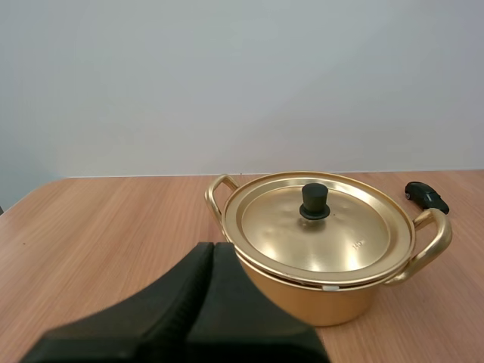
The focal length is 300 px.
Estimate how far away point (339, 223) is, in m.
0.257
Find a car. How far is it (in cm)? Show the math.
Location: (426, 197)
Endpoints: (407, 184), (447, 213)
Size in pixels = sqrt((447 - 407)^2 + (213 - 184)^2) = 49 px
Actual size: about 6.4 cm
Depth = focal length * actual size / size in pixels = 300 * 6.4 / 49 = 39.2 cm
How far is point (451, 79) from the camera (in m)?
0.430
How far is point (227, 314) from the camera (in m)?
0.061
